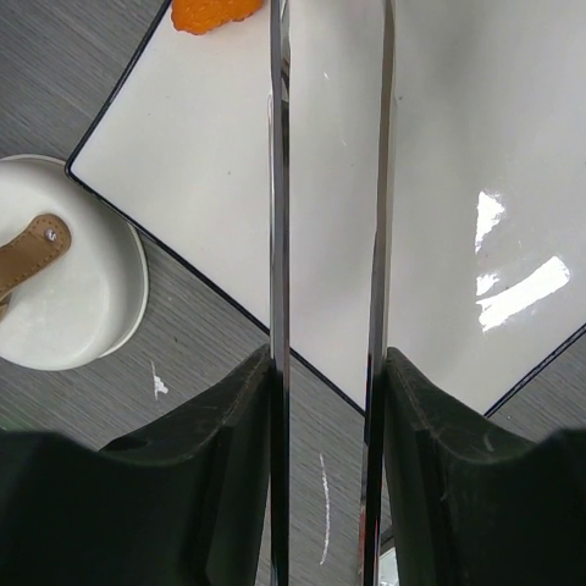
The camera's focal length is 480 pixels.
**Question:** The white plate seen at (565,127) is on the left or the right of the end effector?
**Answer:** Right.

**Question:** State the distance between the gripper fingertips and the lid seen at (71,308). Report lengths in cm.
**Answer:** About 14.8cm.

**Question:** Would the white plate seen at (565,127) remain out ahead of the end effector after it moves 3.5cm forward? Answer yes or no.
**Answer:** Yes.

